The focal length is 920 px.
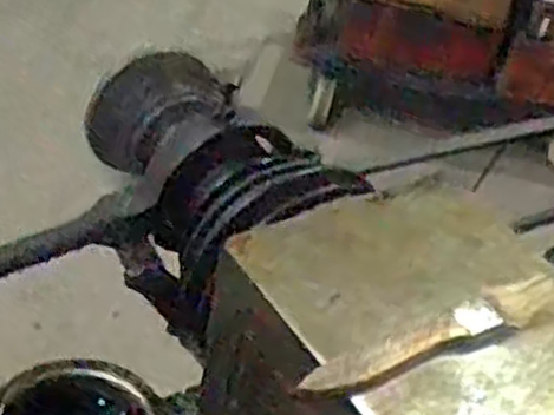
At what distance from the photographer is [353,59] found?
8.156 ft

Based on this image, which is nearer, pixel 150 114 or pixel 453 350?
pixel 453 350

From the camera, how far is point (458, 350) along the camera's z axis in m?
0.445

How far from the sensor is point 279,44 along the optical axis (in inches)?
98.20

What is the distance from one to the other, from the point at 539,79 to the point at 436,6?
312 millimetres

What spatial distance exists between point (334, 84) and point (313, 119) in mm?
112

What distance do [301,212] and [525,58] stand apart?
1908 millimetres

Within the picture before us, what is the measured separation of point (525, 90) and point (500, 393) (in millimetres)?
1983

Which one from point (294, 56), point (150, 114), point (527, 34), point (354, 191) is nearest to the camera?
point (354, 191)

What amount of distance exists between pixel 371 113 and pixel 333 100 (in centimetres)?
11.1

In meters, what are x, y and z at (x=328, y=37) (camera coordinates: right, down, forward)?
(0.138, -0.455, 2.456)

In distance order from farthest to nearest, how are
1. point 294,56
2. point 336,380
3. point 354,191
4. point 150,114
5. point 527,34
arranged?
point 294,56, point 527,34, point 150,114, point 354,191, point 336,380

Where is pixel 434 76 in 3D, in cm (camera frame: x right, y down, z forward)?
(40.0, -33.7, 237.4)

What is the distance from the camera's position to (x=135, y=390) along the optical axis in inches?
27.17

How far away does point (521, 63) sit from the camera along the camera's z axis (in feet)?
7.510

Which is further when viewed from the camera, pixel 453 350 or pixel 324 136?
pixel 324 136

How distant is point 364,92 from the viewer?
2500 millimetres

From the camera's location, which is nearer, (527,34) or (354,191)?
(354,191)

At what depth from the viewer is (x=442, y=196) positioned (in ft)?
1.777

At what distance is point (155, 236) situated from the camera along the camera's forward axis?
0.604 metres

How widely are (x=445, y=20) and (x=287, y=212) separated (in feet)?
6.394

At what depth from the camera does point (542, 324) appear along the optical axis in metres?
0.464

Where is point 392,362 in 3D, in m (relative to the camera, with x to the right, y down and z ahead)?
(0.053, 0.072, 0.429)
